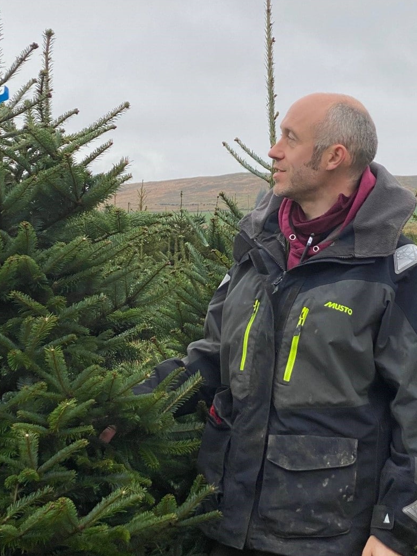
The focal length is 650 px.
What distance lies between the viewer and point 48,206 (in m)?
2.87

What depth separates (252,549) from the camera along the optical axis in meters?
2.81

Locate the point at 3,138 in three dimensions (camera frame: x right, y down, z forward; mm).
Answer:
(-929, -632, 2899)

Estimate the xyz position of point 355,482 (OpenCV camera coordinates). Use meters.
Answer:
(0.56, 0.79, 2.51)

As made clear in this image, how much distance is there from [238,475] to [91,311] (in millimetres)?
941

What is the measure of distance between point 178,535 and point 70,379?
84 cm

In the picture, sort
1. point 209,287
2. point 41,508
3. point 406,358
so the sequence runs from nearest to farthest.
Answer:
point 41,508 < point 406,358 < point 209,287

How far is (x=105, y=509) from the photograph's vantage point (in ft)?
6.97

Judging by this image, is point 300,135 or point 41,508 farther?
point 300,135

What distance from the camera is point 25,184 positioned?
8.64ft

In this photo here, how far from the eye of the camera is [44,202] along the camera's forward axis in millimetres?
2847

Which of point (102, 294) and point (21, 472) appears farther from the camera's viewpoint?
point (102, 294)

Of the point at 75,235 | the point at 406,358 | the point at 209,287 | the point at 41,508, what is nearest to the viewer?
the point at 41,508

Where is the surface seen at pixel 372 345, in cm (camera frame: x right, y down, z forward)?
(64, 26, 255)

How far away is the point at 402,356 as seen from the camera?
250 cm

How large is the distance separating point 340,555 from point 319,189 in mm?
1484

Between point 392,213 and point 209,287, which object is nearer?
point 392,213

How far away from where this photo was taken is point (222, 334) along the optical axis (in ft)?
9.66

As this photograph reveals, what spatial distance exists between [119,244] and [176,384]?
684 mm

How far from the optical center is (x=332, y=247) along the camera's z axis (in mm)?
2665

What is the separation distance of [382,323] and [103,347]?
47.0 inches

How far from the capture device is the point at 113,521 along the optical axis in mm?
2478

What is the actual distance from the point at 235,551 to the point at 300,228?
4.73ft
